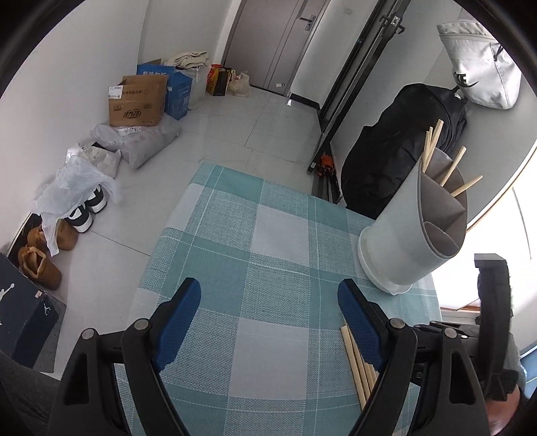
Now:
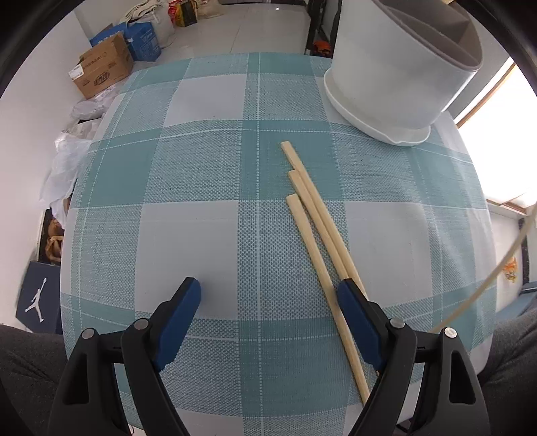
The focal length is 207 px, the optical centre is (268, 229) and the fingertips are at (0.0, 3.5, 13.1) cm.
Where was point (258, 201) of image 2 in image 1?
[320, 329]
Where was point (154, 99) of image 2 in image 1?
[237, 215]
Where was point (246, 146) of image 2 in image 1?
[313, 290]
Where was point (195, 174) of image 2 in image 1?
[281, 304]
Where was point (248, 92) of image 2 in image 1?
[310, 241]
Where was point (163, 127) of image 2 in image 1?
[250, 252]
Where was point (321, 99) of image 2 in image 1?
[353, 256]
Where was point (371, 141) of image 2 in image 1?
[378, 290]
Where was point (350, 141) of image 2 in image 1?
[367, 292]
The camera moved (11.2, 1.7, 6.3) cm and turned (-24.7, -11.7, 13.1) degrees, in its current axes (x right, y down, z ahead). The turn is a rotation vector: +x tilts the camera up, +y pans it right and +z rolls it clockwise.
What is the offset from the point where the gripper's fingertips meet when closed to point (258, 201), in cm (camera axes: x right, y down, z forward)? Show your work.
Same point in image 1: (320, 329)
Lens distortion: too large to triangulate
Depth ≈ 13.3 cm
Right of the camera = (x − centre x) × depth / focal length = (258 − 268) × 13.3 / 207 = -0.6 cm
Down from the camera = (y − centre y) × depth / focal length = (201 − 229) × 13.3 / 207 = -1.8 cm
Offset = (right, down, depth) − fingertips = (-0.6, -1.8, 13.3) − (0.0, 3.5, 13.1) = (-0.6, -5.3, 0.2) cm
Would the fingertips close on that exact spot? no
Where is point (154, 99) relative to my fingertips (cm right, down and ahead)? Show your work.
Same point in image 1: (237, 215)
Lens distortion: too large to triangulate
Depth ≈ 15.6 cm
Right of the camera ≈ -11.6 cm
Down from the camera ≈ -13.2 cm
Offset = (right, down, depth) − fingertips = (-11.6, -13.2, 15.6) − (0.0, 3.5, 13.1) = (-11.6, -16.7, 2.5) cm
Would the fingertips close on that exact spot? no
